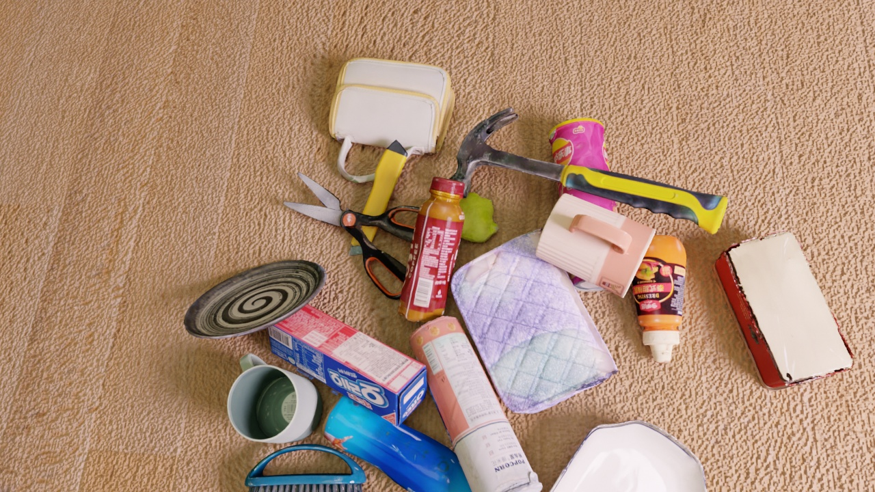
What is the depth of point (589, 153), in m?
0.750
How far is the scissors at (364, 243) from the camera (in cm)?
82.2
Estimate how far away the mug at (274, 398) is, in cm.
74.2
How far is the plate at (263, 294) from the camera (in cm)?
77.7
